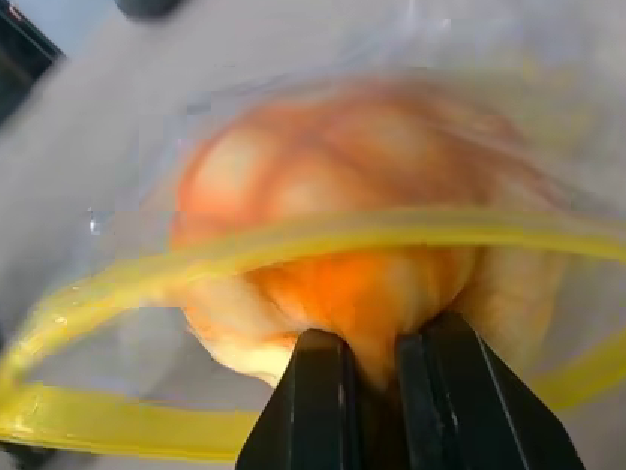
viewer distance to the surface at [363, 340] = 7.9 cm.
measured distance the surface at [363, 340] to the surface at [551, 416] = 2.5 cm.
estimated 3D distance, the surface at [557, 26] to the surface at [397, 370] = 16.8 cm.
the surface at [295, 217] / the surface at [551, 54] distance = 14.1 cm.
